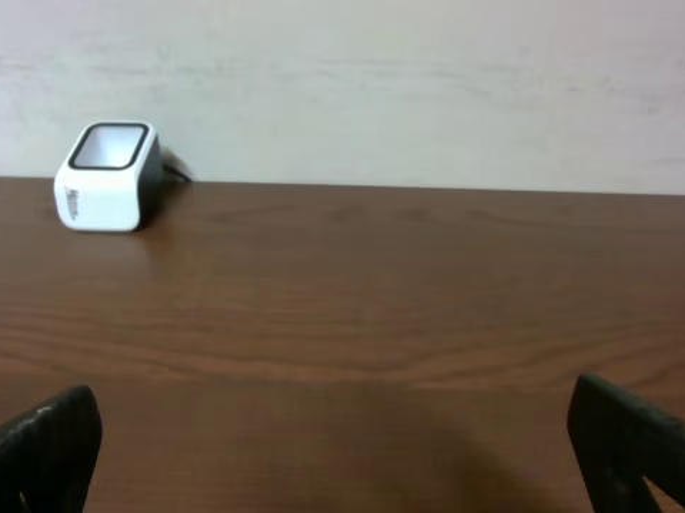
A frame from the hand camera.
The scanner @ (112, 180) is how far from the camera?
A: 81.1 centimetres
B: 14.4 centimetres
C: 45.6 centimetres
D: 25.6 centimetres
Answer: C
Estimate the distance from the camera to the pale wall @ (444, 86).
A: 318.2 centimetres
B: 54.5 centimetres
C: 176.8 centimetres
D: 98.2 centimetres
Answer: B
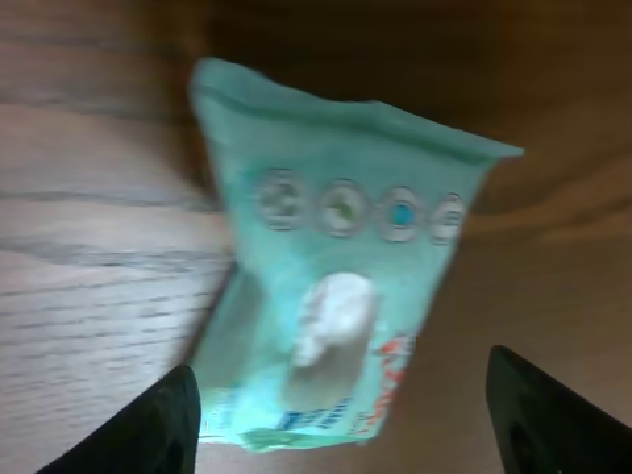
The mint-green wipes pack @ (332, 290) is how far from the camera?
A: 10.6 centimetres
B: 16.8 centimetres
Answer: A
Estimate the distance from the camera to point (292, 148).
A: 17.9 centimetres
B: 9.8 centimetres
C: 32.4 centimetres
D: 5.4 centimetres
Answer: B
